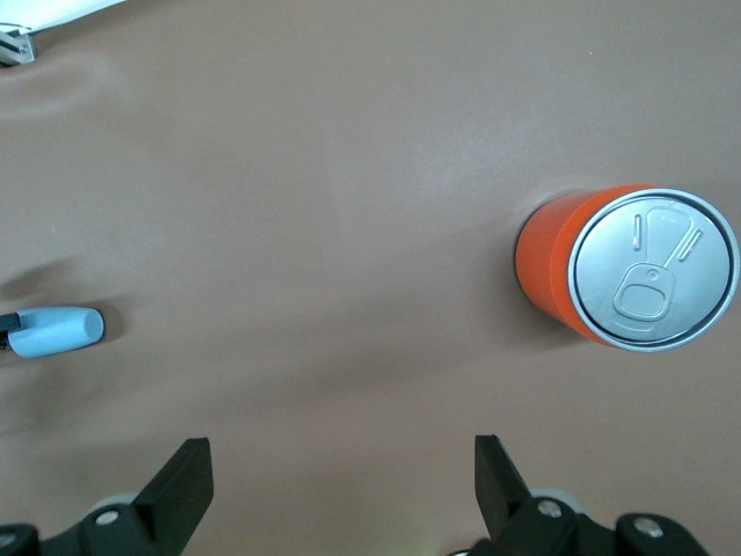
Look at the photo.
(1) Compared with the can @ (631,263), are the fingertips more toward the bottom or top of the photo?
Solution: bottom
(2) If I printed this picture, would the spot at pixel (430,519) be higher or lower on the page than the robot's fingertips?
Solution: lower
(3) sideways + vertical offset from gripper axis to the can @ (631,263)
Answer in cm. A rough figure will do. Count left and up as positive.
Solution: -27, 4
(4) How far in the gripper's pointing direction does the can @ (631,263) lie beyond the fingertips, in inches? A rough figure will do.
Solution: 11
